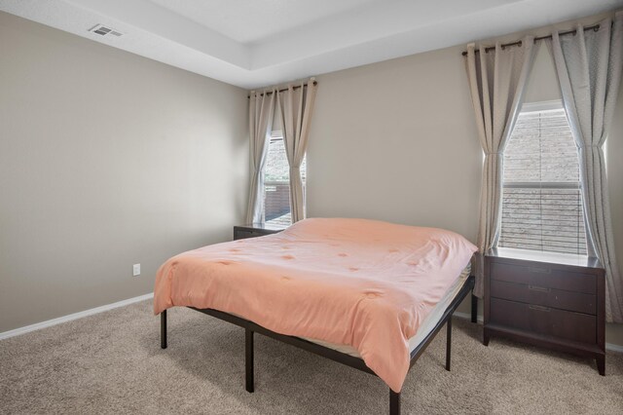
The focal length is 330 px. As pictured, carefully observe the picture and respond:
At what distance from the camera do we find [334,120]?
12.8ft

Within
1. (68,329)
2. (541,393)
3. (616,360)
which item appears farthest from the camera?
(68,329)

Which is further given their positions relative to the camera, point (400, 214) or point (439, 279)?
point (400, 214)

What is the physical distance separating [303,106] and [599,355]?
11.8ft

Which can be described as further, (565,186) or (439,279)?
(565,186)

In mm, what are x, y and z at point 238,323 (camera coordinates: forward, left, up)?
(1979, 438, -703)

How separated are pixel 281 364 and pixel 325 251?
884mm

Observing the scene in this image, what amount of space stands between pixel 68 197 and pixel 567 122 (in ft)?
14.2

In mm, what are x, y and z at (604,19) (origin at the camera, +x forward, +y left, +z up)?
(2436, -2182, 1393)

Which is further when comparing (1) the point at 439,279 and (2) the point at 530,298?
(2) the point at 530,298

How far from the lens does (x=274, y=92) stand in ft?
14.3

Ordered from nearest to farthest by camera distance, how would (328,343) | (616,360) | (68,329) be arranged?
(328,343) → (616,360) → (68,329)

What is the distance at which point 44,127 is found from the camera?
281cm

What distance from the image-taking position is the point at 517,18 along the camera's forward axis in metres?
2.60

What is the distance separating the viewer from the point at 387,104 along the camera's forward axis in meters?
3.50

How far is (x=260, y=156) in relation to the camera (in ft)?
14.8

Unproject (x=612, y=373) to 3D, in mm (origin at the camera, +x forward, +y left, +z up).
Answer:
(2150, -1978, -1090)

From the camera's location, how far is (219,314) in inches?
82.7

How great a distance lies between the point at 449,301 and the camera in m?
2.12

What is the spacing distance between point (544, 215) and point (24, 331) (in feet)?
14.6

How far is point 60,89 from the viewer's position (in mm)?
2898

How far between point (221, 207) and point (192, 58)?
1.82m

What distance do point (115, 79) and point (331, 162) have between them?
2.40 metres
